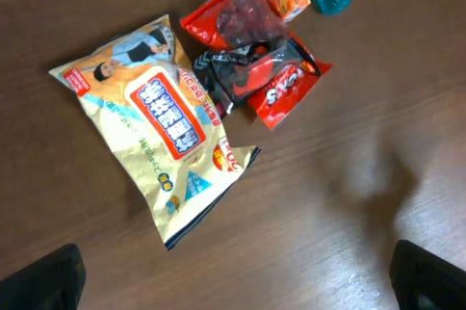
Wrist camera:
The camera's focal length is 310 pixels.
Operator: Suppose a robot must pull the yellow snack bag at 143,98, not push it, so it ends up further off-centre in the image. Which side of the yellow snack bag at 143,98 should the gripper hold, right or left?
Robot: left
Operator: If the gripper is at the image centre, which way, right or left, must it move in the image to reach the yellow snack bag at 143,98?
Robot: left
